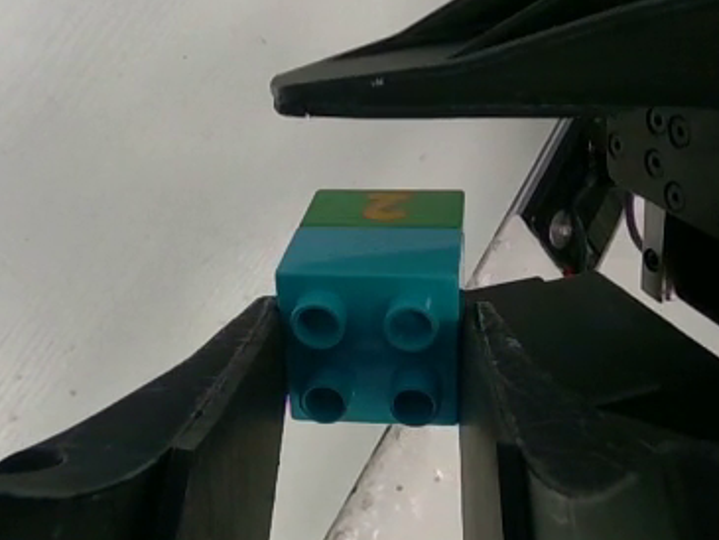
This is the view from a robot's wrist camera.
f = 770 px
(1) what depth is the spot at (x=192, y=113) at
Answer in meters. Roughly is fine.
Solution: 0.35
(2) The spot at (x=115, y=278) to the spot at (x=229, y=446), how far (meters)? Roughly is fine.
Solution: 0.26
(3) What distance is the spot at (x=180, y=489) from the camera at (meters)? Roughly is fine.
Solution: 0.08
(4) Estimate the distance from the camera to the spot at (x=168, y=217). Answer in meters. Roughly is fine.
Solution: 0.36
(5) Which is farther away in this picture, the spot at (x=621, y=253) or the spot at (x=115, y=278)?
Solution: spot at (x=621, y=253)
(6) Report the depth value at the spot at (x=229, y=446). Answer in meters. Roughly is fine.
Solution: 0.10
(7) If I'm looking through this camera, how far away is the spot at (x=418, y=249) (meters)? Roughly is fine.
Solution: 0.14
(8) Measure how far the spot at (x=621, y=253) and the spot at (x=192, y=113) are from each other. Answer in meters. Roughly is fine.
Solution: 0.42
